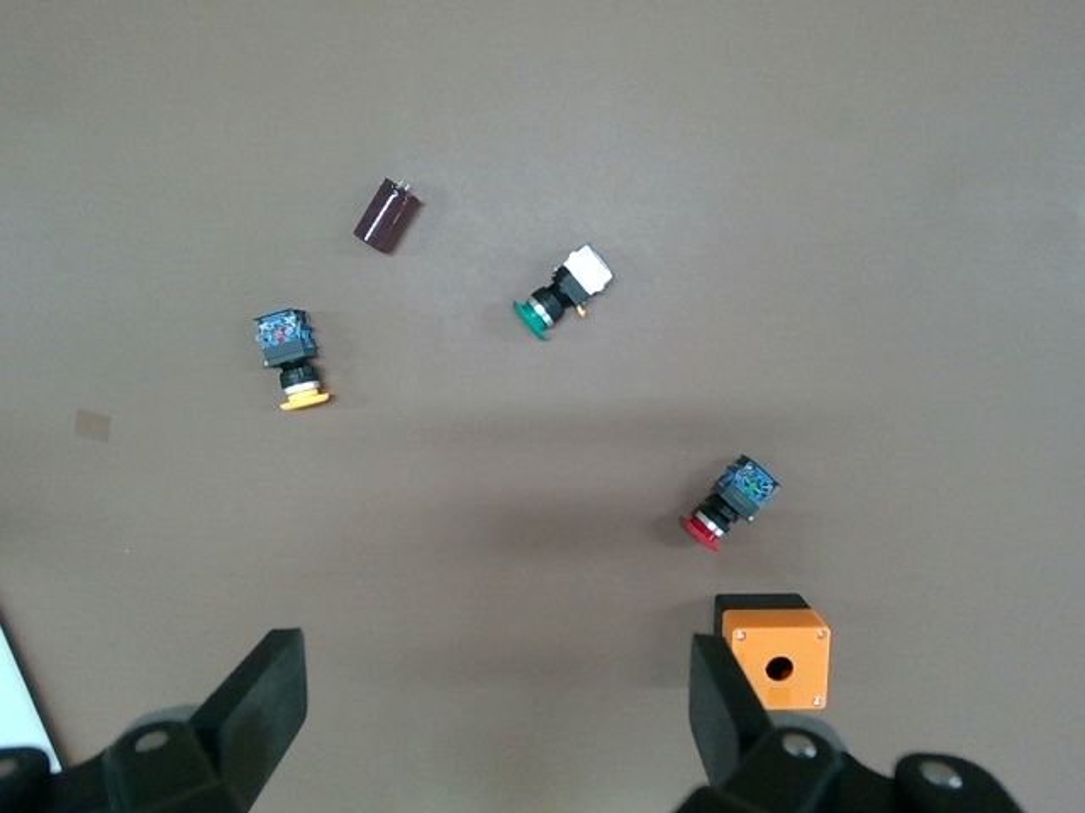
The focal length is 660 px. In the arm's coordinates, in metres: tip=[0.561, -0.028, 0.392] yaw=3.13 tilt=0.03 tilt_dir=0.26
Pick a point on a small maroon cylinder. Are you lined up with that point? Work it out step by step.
Small maroon cylinder: at (394, 204)
Spot straight below the gripper: (544, 421)
Error right in the image ≈ -0.114 m
Error up in the image ≈ 0.176 m
Image right, in the arm's axes = (cos(yaw), sin(yaw)) = (cos(3.13), sin(3.13)) = (-1.000, 0.012)
Image up, in the arm's axes = (-sin(yaw), cos(yaw)) = (-0.012, -1.000)
Move = error right * image right + error up * image up = -0.114 * (-1.000, 0.012) + 0.176 * (-0.012, -1.000) = (0.112, -0.177) m
Target = tip + move = (0.561, -0.028) + (0.112, -0.177) = (0.673, -0.205) m
Distance to move = sqrt(0.112^2 + (-0.177)^2) = 0.209 m
Lined up (within 0.02 m)? 0.209 >= 0.02, so no
